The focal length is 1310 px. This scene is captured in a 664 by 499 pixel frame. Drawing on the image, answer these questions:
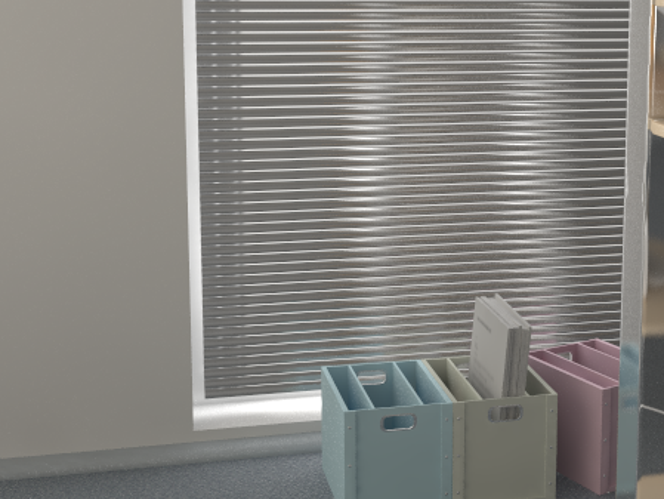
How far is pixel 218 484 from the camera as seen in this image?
94.3 inches

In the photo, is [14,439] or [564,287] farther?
[564,287]

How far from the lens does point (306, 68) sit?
2.47m

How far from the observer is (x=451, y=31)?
250 centimetres

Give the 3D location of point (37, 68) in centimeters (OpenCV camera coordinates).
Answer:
(-51, -31, 232)

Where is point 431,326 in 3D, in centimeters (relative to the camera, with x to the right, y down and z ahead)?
(20, 15, 262)

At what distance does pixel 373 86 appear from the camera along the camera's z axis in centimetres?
250

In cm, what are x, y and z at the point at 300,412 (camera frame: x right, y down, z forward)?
(-6, 31, 260)

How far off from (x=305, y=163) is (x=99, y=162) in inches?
15.1

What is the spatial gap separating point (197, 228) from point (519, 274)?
64 centimetres

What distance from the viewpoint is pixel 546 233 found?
2619mm

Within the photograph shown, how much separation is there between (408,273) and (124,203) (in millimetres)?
568

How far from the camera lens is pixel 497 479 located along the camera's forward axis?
226 cm

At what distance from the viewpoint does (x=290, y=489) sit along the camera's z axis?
2366 mm

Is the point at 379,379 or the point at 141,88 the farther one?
the point at 379,379

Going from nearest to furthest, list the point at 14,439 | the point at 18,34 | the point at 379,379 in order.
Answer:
the point at 18,34 < the point at 14,439 < the point at 379,379

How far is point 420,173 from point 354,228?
6.6 inches

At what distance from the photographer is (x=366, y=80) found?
8.17 ft

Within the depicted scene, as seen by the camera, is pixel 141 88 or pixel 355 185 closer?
pixel 141 88

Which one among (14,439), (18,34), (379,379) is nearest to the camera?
(18,34)

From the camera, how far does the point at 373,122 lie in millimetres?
2510

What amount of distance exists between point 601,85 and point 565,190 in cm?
22

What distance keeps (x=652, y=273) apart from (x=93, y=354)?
116 cm
